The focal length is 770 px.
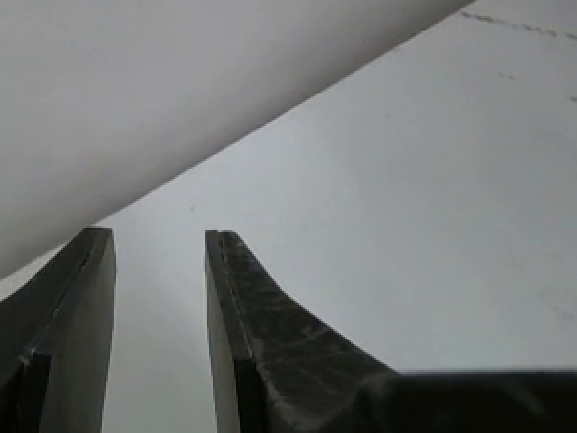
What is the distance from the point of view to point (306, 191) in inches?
12.10

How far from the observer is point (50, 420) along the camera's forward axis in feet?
0.29

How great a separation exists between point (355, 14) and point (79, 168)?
13.3cm

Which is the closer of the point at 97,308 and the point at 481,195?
the point at 97,308

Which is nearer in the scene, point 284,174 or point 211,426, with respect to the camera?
point 211,426

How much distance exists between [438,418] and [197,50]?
27.6 cm

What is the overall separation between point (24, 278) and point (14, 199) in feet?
0.11

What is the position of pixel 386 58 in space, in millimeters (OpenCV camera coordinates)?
(40, -67, 327)

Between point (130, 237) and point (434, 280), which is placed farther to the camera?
point (130, 237)

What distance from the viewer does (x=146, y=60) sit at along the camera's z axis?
0.29 metres

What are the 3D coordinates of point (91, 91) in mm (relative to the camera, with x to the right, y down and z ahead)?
(-75, -48, 285)

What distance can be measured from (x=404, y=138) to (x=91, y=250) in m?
0.20

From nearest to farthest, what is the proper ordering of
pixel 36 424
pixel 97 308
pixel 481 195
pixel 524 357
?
pixel 36 424 < pixel 97 308 < pixel 524 357 < pixel 481 195

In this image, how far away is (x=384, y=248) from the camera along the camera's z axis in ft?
0.96

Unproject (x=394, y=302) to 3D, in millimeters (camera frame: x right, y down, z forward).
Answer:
(37, 30, 285)

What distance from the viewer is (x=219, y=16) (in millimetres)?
291

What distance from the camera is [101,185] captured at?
0.32 m

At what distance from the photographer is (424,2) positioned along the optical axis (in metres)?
0.34

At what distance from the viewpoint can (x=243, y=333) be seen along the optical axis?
0.305 ft

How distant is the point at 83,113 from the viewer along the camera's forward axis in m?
0.29

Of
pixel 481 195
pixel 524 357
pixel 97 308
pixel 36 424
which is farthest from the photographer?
pixel 481 195

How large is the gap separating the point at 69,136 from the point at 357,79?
12.1cm

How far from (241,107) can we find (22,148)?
9.5 centimetres
